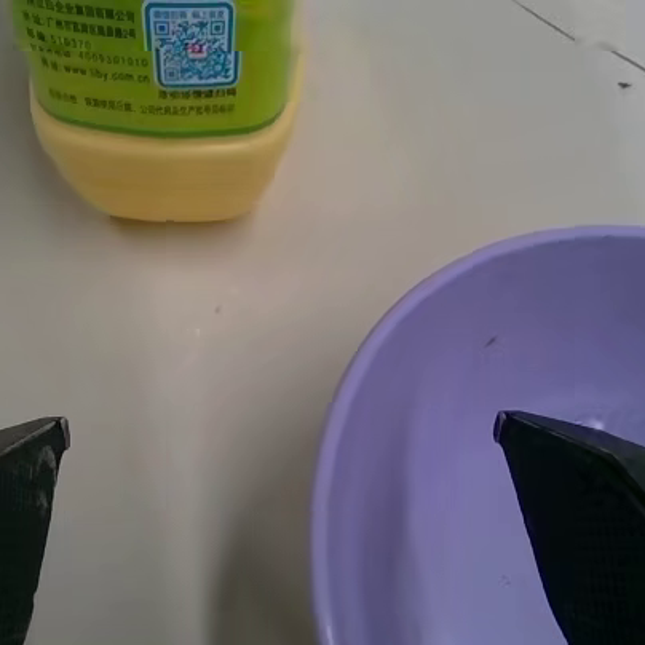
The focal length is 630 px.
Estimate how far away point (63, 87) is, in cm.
13.1
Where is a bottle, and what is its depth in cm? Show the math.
Position in the image: (163, 99)
Endpoints: (32, 110), (294, 110)
Apparent size = 294 - 32 = 262 px
True size: about 5.9 cm
Distance from the camera = focal length * true size / apparent size = 630 * 5.9 / 262 = 14.2 cm
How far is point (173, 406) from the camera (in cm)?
14.8
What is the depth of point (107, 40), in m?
0.12
